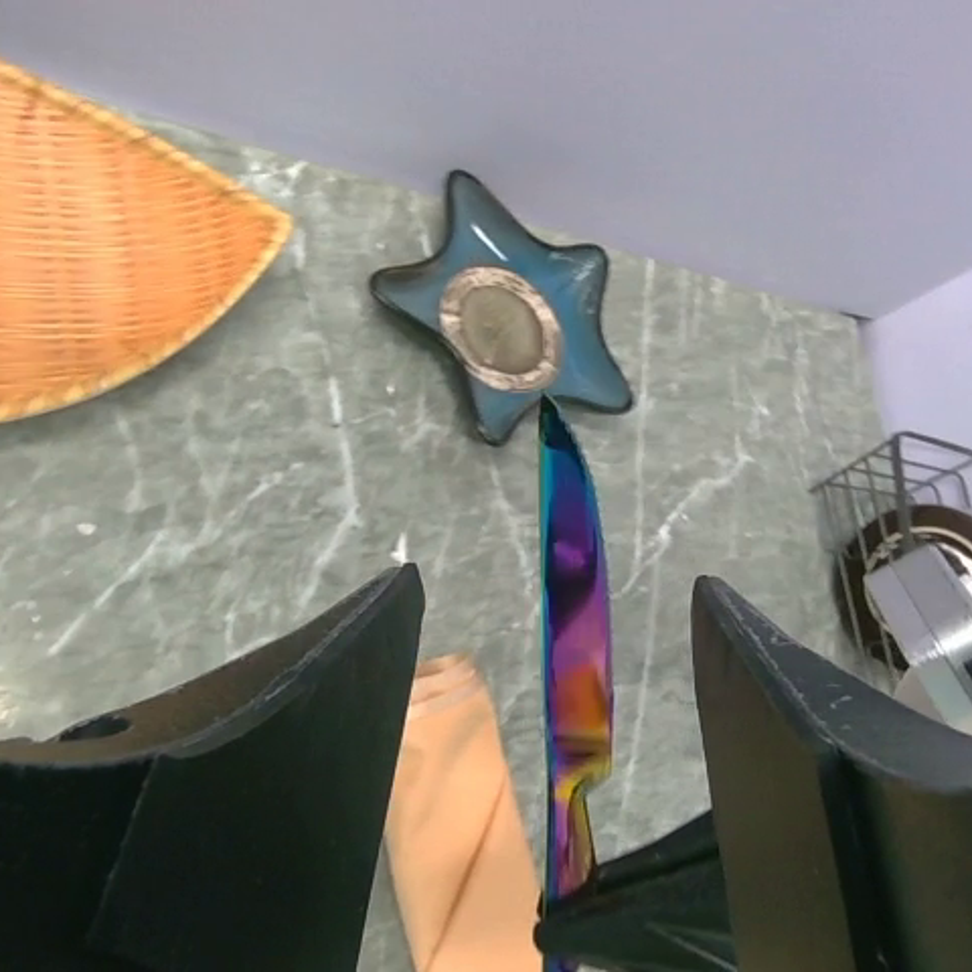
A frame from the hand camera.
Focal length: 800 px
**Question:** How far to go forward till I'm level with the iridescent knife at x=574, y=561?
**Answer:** approximately 1.3 inches

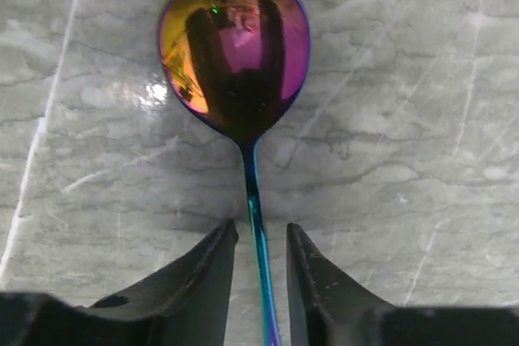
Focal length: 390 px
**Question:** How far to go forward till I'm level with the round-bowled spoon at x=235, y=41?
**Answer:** approximately 0.4 inches

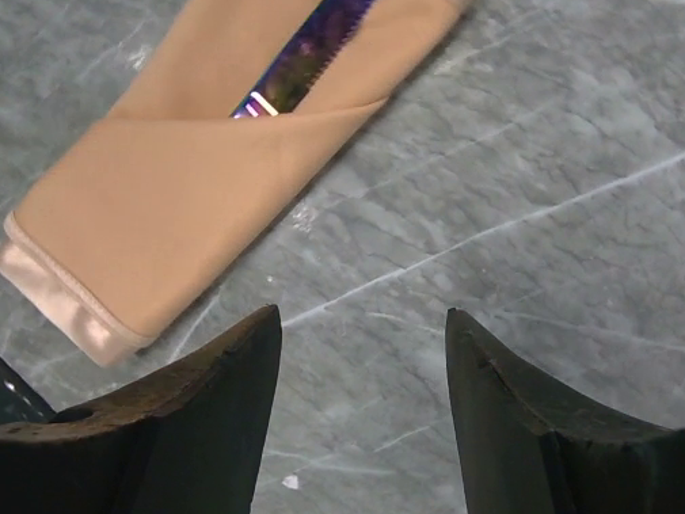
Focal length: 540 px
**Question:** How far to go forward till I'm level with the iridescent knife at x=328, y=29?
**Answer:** approximately 5.2 inches

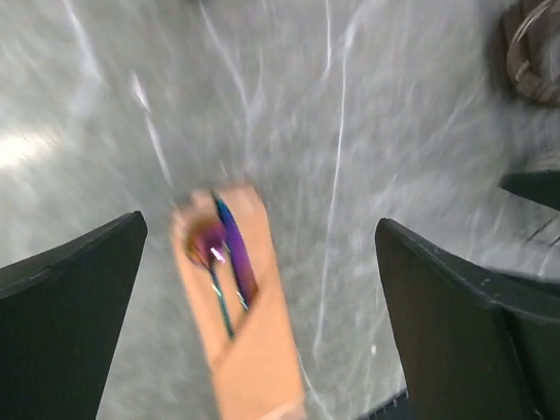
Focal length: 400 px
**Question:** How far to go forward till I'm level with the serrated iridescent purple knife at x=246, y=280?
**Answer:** approximately 3.4 inches

